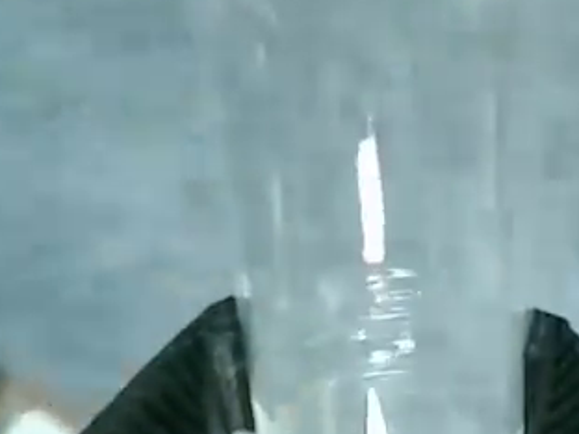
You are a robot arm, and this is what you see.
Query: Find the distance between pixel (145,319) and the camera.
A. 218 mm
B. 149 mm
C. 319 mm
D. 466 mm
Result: A
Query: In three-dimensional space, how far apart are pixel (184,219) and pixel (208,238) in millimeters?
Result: 7 mm.
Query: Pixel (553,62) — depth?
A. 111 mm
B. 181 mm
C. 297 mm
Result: B
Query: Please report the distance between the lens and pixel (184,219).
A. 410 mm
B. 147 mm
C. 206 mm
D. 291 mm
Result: C
